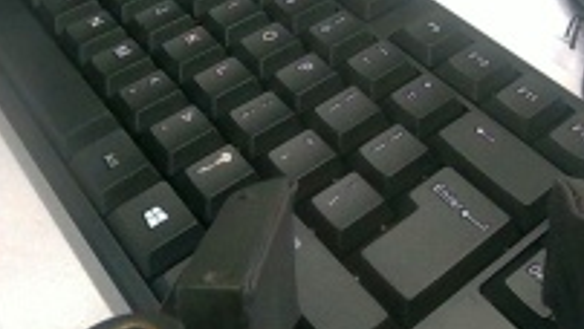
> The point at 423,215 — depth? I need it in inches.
5.7 in
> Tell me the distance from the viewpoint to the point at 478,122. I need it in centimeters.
16.2 cm
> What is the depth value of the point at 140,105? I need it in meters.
0.179 m
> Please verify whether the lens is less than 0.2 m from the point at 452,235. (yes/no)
yes
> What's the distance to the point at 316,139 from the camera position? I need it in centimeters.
16.3 cm
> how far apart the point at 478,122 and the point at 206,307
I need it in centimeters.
10.9 cm
